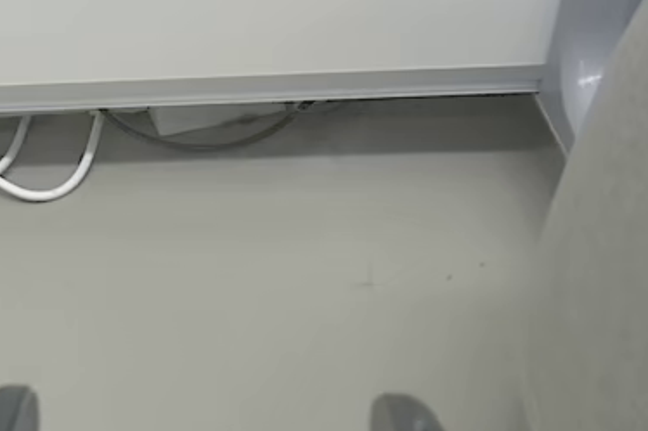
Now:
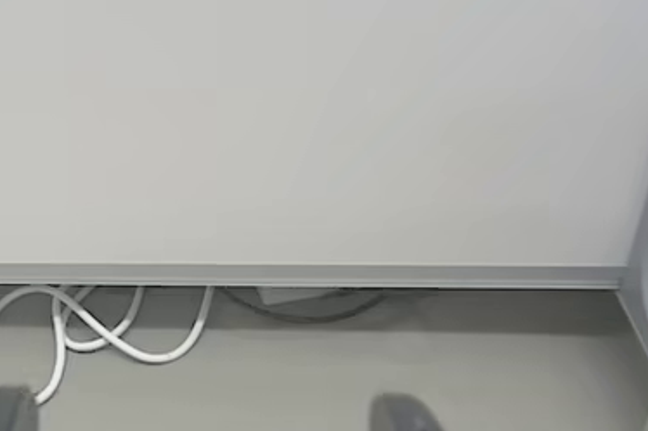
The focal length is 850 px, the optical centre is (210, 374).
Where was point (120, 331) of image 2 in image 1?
[0, 169]
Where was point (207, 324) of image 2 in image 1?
[97, 155]
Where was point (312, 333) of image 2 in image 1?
[213, 162]
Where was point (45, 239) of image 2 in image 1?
out of view
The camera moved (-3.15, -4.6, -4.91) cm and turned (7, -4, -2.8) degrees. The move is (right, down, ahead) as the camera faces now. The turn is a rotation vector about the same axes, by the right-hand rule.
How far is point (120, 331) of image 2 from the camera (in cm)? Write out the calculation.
Same point in image 1: (0, 169)
Lens distortion: small
Without the rotation = (0, 169) rotated by (-7, 4, 2.8) degrees = (73, 270)
Disparity in y = 270 - 331 = -61 px
Pixels from centre = 270 - 374 = -104 px
Depth = (focal length * move down - pixels from centre * move ahead) / disparity = (850 * (-4.6) - (-104) * (-4.91)) / (-61) = (-3910 - 510.64) / (-61) = -4420.64 / (-61) = 72.5 cm
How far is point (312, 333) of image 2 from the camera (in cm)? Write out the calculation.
Same point in image 1: (213, 162)
Lens distortion: small
Without the rotation = (213, 162) rotated by (-7, 4, 2.8) degrees = (279, 271)
Disparity in y = 271 - 333 = -62 px
Pixels from centre = 271 - 374 = -103 px
Depth = (focal length * move down - pixels from centre * move ahead) / disparity = (850 * (-4.6) - (-103) * (-4.91)) / (-62) = (-3910 - 505.73) / (-62) = -4415.73 / (-62) = 71.2 cm
